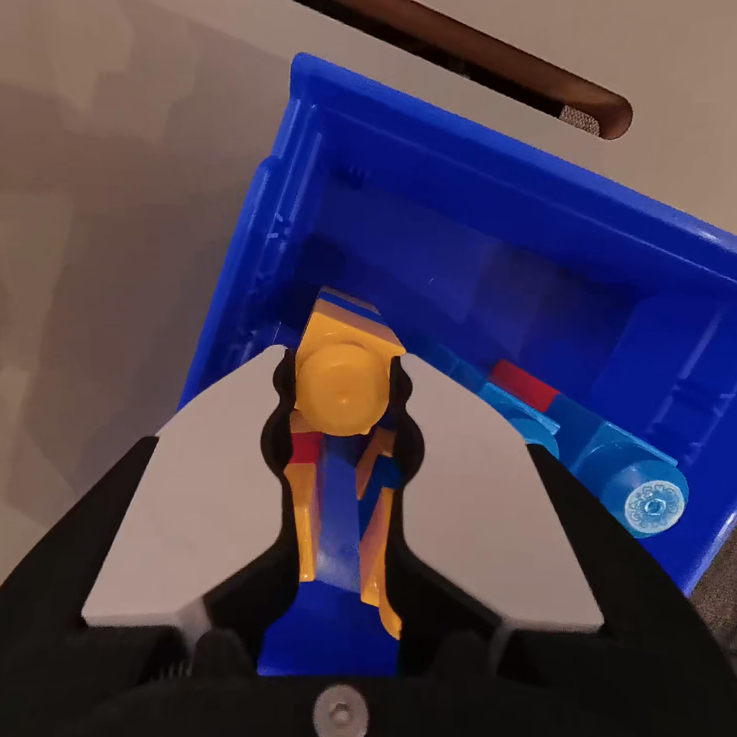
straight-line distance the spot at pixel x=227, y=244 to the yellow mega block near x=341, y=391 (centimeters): 16.1
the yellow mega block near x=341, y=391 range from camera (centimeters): 13.1
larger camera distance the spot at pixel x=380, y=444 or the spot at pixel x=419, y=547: spot at pixel x=380, y=444
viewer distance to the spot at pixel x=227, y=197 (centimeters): 25.1
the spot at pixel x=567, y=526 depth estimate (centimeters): 7.8
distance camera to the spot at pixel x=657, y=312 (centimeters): 25.8
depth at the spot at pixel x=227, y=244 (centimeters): 25.6
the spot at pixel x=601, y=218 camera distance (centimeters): 18.3
